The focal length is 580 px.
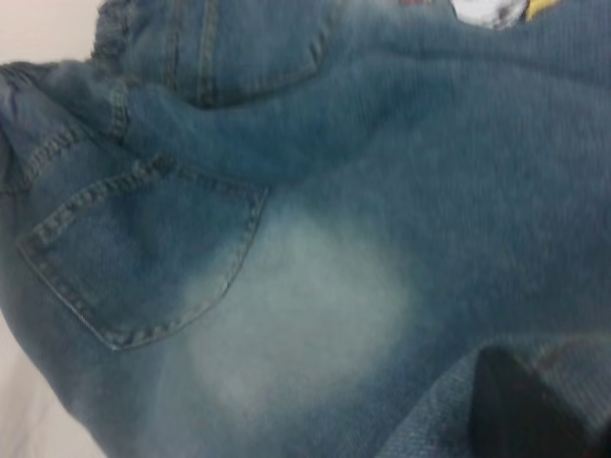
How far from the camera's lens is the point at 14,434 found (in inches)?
20.59
